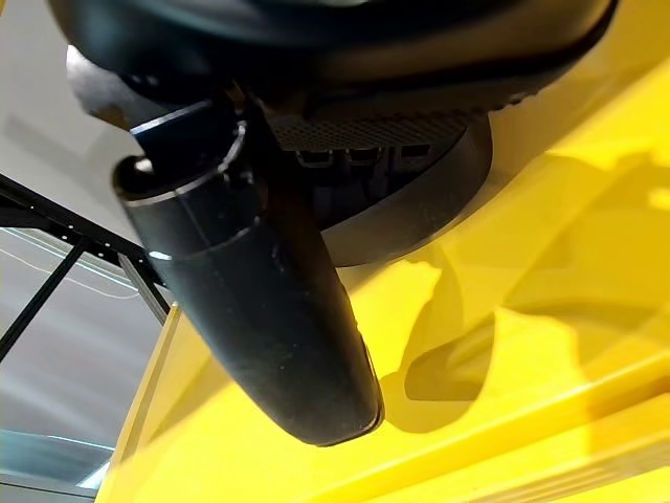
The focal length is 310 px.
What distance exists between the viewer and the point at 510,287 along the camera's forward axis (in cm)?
12.4

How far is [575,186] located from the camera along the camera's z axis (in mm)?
126

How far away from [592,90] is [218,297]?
17.8 cm

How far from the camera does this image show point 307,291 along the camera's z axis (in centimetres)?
6.7

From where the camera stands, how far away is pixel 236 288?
0.06 m

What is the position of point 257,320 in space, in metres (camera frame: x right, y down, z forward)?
(-0.015, 0.012, 0.064)

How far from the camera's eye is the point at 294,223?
6.5 cm

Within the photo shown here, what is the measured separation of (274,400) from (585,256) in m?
0.11

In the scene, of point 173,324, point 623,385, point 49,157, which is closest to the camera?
point 623,385

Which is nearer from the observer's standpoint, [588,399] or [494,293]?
[588,399]

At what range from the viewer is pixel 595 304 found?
0.336ft

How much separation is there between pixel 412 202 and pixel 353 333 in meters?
0.09

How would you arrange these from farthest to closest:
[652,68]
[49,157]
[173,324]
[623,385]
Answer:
[49,157] > [173,324] > [652,68] > [623,385]

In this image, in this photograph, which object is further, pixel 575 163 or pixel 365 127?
pixel 575 163

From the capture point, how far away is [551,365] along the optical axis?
0.10 meters

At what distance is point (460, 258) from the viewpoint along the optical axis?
0.15 metres

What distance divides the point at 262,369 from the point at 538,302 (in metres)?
0.10

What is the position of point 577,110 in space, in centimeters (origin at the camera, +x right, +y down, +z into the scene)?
(10.8, -6.6, 14.1)

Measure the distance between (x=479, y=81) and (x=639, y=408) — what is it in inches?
4.03

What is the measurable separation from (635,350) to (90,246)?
0.74 m

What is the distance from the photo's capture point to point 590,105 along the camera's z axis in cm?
13.8

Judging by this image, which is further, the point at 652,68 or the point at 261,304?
the point at 652,68

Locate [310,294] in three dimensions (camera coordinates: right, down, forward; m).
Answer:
(-0.005, 0.007, 0.067)
